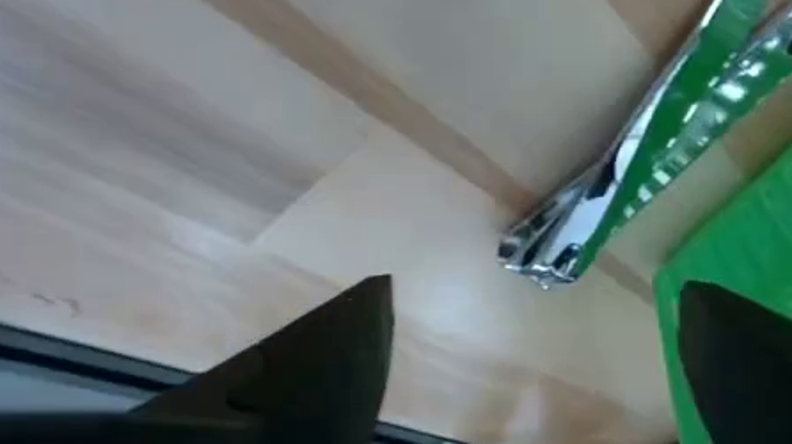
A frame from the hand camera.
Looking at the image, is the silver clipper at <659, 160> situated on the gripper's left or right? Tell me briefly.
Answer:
Pretty sure it's right.
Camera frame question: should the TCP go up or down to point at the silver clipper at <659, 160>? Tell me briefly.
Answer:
In the picture, up.
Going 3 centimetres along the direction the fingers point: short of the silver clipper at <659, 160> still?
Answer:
No
